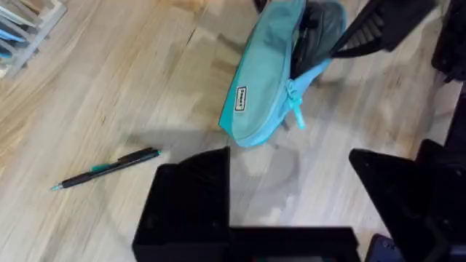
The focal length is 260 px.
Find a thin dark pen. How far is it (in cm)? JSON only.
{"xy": [109, 169], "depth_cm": 35.6}
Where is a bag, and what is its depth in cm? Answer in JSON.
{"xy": [266, 80], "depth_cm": 33.1}
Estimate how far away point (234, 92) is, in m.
0.371
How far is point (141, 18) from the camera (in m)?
0.390
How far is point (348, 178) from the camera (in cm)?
41.2
